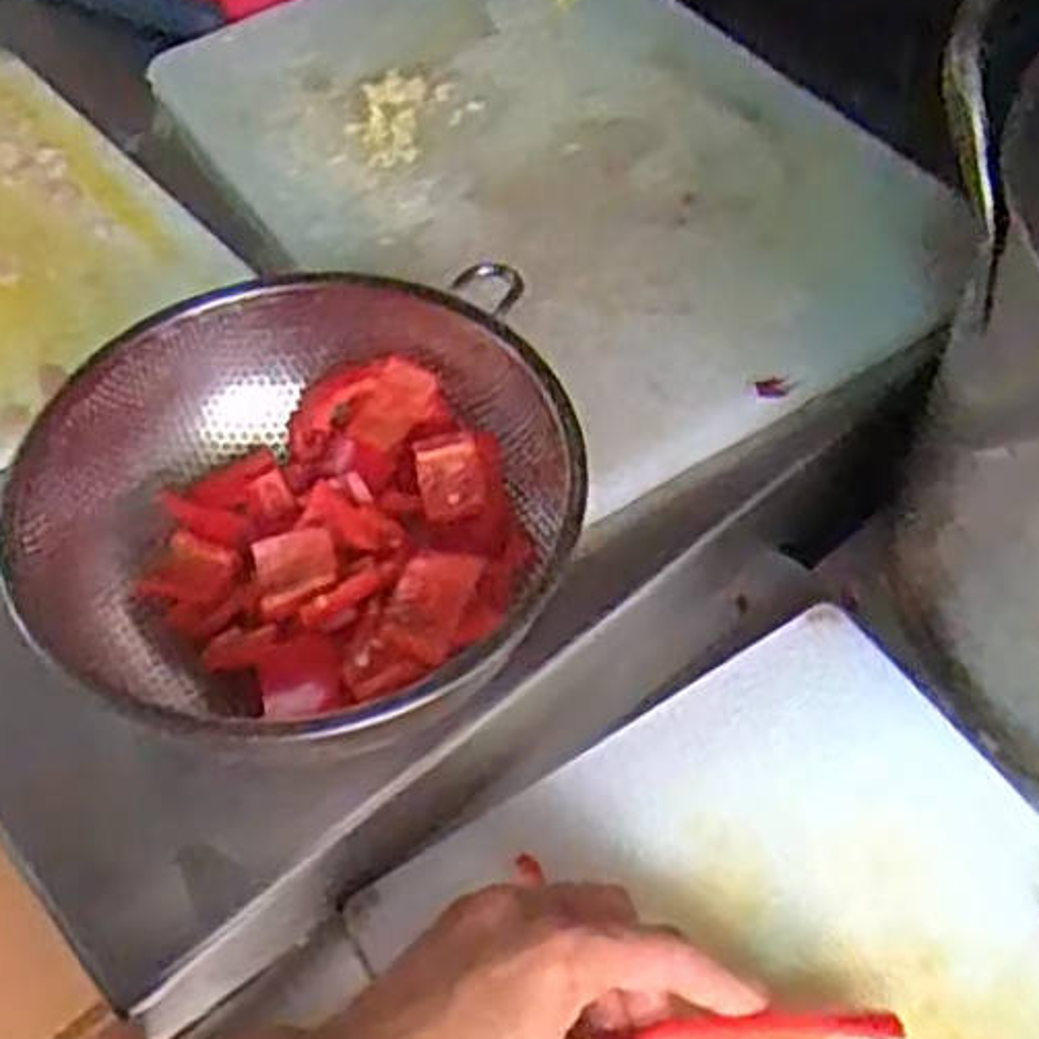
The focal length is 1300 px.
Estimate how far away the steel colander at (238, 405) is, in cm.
45.7
